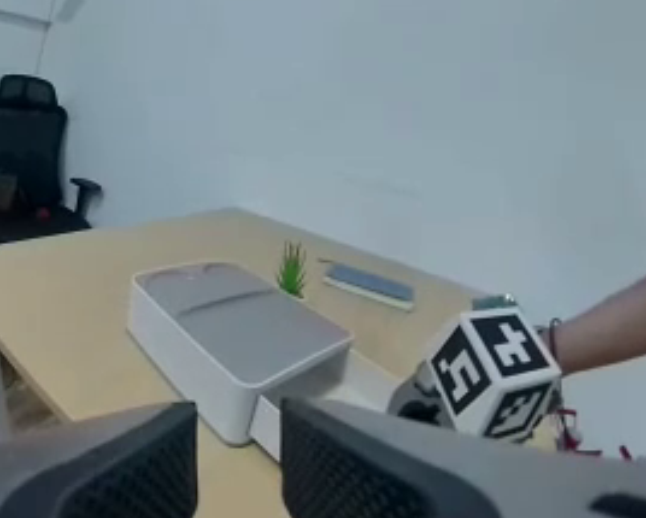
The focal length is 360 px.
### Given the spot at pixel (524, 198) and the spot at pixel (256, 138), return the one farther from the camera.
The spot at pixel (256, 138).

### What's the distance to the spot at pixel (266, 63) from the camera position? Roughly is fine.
118 centimeters.

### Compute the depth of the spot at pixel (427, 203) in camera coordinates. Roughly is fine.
113 centimeters.

